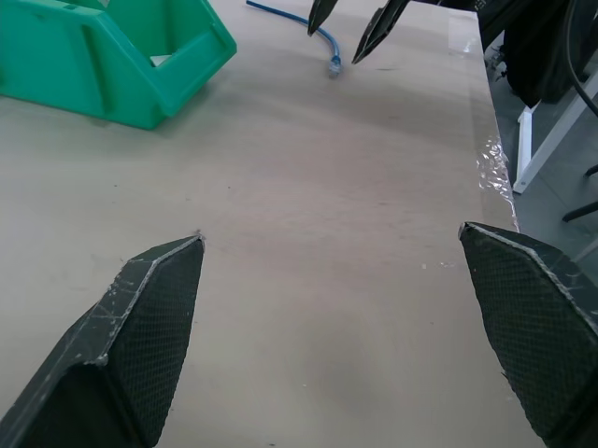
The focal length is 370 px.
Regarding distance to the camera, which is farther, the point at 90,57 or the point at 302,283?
the point at 90,57

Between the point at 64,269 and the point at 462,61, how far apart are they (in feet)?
1.467

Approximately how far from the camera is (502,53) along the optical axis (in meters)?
0.967

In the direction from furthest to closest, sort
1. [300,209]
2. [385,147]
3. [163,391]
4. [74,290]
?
[385,147]
[300,209]
[74,290]
[163,391]

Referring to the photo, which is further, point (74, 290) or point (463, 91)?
point (463, 91)

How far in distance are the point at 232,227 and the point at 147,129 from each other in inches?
4.43

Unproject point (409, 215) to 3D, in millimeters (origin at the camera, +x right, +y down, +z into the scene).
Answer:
(67, -6, 225)

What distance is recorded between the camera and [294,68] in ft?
1.159

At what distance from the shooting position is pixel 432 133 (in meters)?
0.302

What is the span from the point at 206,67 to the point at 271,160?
9.9cm

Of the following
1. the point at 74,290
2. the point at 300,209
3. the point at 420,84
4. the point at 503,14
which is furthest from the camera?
the point at 503,14

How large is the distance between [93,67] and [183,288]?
208mm

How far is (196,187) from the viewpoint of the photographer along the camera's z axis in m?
0.224

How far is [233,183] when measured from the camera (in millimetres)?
230

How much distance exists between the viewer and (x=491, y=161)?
0.928 ft

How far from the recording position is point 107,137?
0.249 m

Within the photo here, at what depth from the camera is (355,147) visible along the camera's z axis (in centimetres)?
27.2

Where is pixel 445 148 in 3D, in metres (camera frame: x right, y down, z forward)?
(0.115, -0.060, 0.288)

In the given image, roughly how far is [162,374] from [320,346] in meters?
0.092

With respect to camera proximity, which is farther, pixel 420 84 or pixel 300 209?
pixel 420 84

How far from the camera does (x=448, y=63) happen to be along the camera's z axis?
1.364 ft

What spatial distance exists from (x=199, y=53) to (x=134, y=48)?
6.5 cm

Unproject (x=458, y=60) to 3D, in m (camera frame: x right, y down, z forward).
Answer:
(0.186, -0.193, 0.426)
